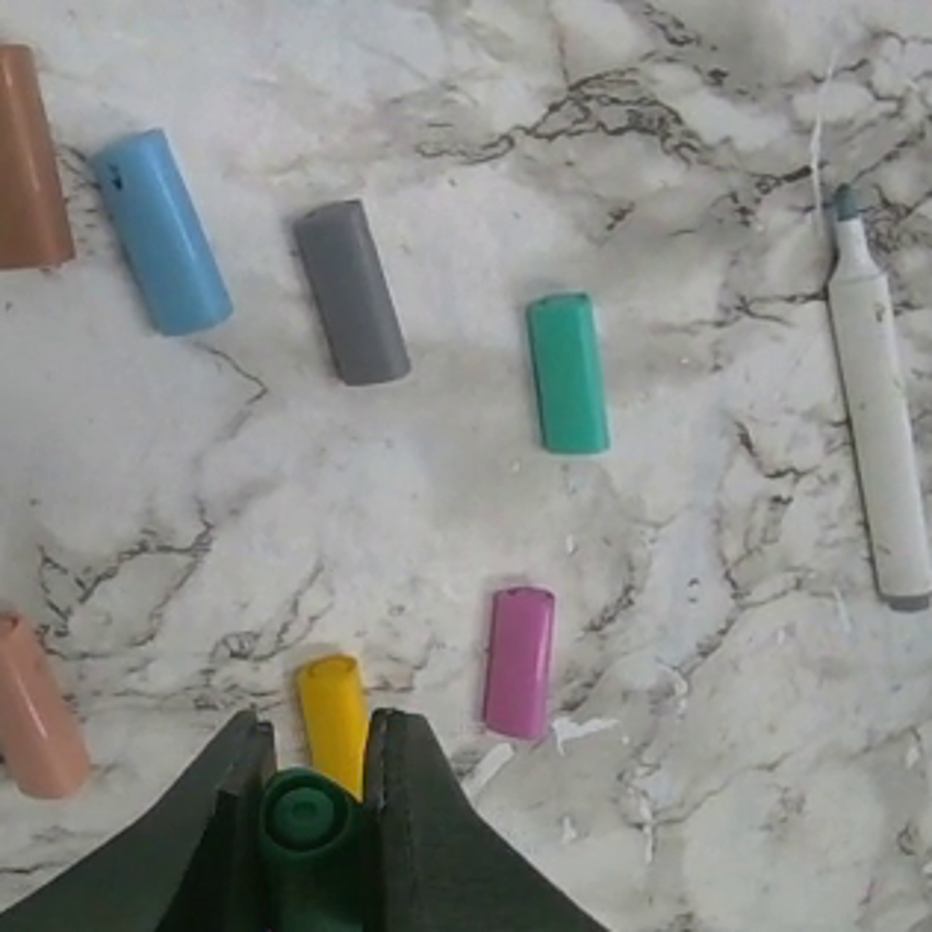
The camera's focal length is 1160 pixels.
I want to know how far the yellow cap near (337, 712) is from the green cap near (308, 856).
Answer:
approx. 10.0 cm
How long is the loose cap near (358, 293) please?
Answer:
approx. 3.1 cm
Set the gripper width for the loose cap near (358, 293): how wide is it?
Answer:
approx. 1.3 cm
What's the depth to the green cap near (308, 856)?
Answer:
approx. 12.1 cm
